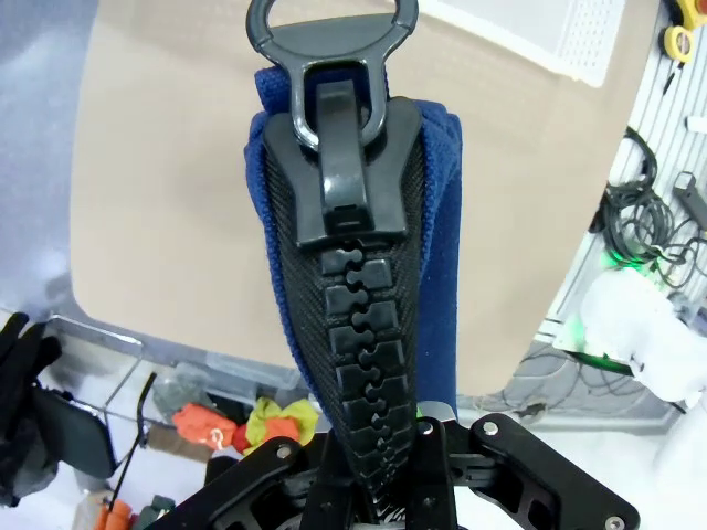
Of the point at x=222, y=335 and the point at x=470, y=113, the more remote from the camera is the point at x=222, y=335.
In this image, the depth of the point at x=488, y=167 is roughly 393 mm.
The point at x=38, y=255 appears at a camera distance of 1309 mm.
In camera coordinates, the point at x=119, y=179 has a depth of 365 mm.
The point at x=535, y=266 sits 450 mm from the camera.
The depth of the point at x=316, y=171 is 76 mm.
